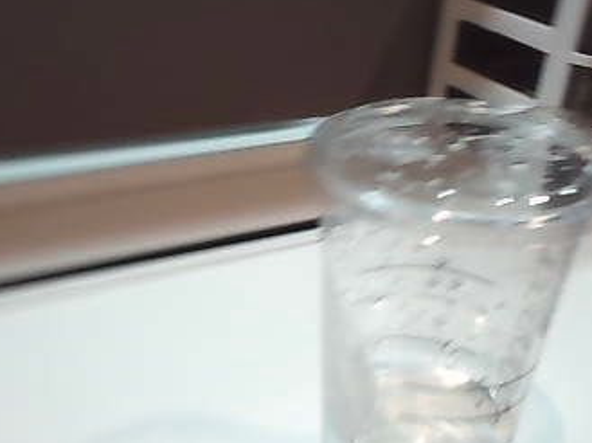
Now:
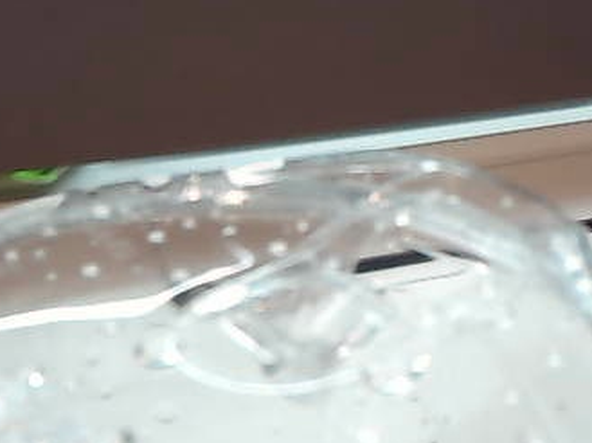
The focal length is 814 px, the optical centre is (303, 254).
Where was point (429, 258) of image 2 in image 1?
[92, 268]
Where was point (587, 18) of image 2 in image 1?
[261, 49]
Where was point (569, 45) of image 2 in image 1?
[248, 73]
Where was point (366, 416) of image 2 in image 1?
out of view
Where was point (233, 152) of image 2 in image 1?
out of view
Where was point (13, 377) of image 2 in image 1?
out of view
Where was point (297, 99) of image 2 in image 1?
out of view
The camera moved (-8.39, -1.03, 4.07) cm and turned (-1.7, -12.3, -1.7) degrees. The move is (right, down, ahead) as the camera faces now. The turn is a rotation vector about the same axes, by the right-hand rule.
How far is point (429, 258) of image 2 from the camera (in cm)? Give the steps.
Match in image 1: (92, 268)
Lens distortion: small
Corrected for the turn = (92, 268) rotated by (1.7, 12.3, 1.7) degrees = (271, 240)
Shift in x = 271 − 429 = -158 px
Pixels from centre = 271 − 303 = -32 px
Depth = (focal length × move right − pixels from centre × move ahead) ÷ shift = (814 × (-8.39) − (-32) × 4.07) ÷ (-158) = (-6829.46 − (-130.24)) ÷ (-158) = -6699.22 ÷ (-158) = 42.4 cm
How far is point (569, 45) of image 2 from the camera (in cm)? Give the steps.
Match in image 1: (248, 73)
Lens distortion: small
Corrected for the turn = (248, 73) rotated by (1.7, 12.3, 1.7) degrees = (430, 47)
Shift in x = 430 − 569 = -139 px
Pixels from centre = 430 − 303 = 127 px
Depth = (focal length × move right − pixels from centre × move ahead) ÷ shift = (814 × (-8.39) − 127 × 4.07) ÷ (-139) = (-6829.46 − 516.89) ÷ (-139) = -7346.35 ÷ (-139) = 52.9 cm
